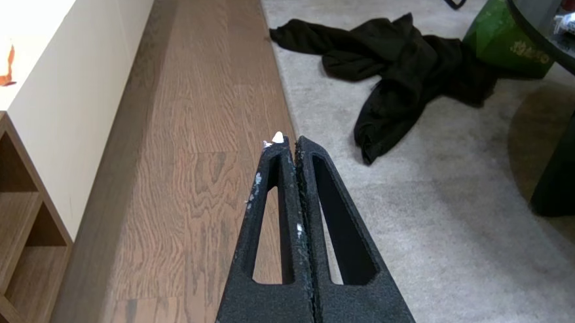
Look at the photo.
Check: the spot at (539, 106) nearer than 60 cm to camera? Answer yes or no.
no
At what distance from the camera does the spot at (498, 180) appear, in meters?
1.026 m
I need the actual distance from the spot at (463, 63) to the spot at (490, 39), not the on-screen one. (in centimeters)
9.2 cm
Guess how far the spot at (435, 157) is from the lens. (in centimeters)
107.5 cm
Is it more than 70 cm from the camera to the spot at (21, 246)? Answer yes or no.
no
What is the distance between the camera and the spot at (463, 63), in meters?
1.314 m
